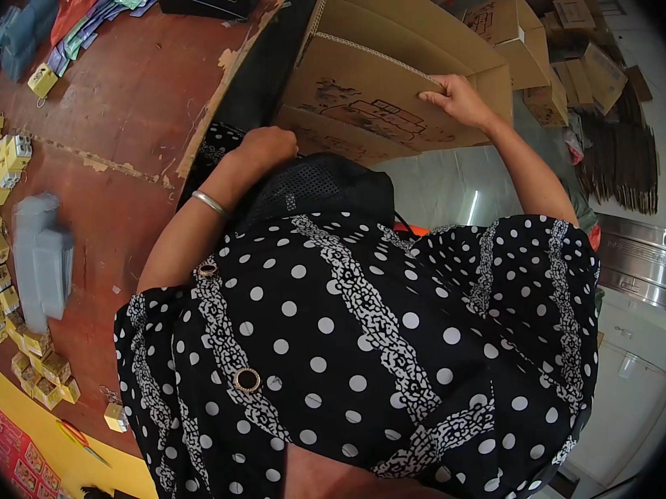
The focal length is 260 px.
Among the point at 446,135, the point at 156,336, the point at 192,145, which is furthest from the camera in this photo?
the point at 446,135

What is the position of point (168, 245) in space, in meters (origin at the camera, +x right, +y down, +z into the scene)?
(-0.186, -0.003, 0.250)

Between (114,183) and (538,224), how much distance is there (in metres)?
0.574

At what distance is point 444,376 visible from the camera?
134 mm

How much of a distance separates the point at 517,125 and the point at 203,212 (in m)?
2.178

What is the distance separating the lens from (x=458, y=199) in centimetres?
130.1

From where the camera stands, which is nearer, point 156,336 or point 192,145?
point 156,336

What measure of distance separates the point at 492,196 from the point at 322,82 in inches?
57.35

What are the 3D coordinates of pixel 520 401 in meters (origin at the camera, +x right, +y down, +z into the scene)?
(0.115, 0.093, 0.104)

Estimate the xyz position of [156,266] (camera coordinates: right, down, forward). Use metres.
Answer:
(-0.202, 0.022, 0.245)

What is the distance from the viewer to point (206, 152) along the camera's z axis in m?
0.345

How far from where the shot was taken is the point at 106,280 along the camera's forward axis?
268 millimetres

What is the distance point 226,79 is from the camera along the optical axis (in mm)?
270

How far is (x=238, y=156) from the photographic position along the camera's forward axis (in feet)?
0.950

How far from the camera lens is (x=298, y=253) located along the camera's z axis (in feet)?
0.638

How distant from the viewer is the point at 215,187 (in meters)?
0.275

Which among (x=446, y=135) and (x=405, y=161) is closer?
(x=446, y=135)

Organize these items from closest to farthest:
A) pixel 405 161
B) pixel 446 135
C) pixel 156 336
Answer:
pixel 156 336 < pixel 446 135 < pixel 405 161

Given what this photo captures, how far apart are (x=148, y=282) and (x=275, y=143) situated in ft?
0.799

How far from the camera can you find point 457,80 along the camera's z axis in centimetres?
29.9

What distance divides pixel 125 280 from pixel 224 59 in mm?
347

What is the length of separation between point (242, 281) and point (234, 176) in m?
0.154
